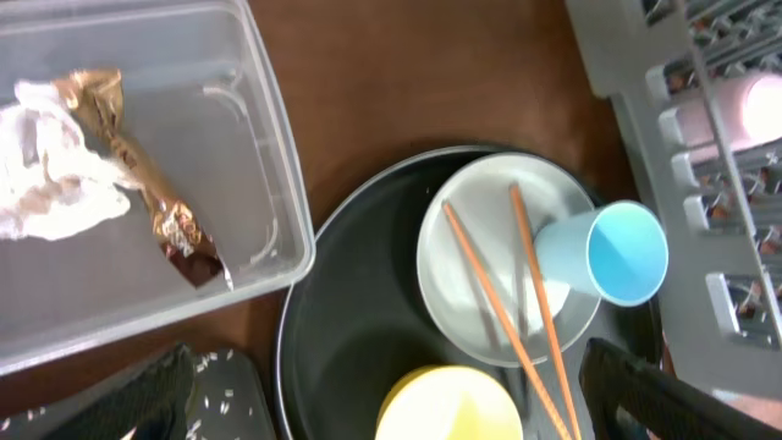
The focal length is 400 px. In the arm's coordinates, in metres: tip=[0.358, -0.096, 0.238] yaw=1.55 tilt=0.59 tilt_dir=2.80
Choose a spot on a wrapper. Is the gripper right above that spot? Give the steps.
Wrapper: pixel (91, 89)
Spot straight below the gripper: (329, 290)
Gap right in the picture ≈ -0.166 m
Gap up in the picture ≈ 0.139 m
Picture right, in the arm's axes = (cos(yaw), sin(yaw)) = (cos(1.55), sin(1.55)) = (0.021, 1.000)
Picture up, in the arm's axes = (-sin(yaw), cos(yaw)) = (-1.000, 0.021)
Move = gap right × picture right + gap up × picture up = -0.166 × (0.021, 1.000) + 0.139 × (-1.000, 0.021) = (-0.142, -0.163) m
New position = tip + move = (0.358, -0.096) + (-0.142, -0.163) = (0.216, -0.259) m
Length of the move = √((-0.142)² + (-0.163)²) = 0.216 m
Lined up (within 0.02 m)? 0.216 ≥ 0.02, so no
